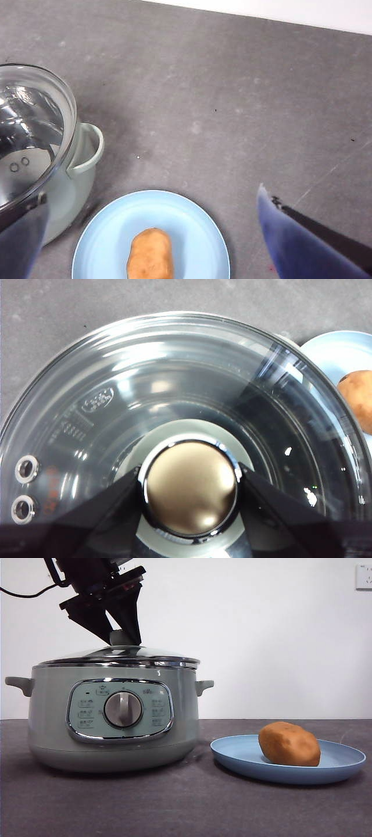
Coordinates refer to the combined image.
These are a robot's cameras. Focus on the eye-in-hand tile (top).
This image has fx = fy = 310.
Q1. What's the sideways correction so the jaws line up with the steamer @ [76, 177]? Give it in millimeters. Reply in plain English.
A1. The left/right gap between the gripper fingers and the steamer @ [76, 177] measures 100mm left.

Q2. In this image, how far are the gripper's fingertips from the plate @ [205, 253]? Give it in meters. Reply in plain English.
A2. The distance separating the plate @ [205, 253] from the fingertips is 0.324m.

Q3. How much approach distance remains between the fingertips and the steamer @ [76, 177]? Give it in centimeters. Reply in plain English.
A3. The along-axis distance from the fingertips to the steamer @ [76, 177] works out to 24.5cm.

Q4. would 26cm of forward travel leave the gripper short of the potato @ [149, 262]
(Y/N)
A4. N

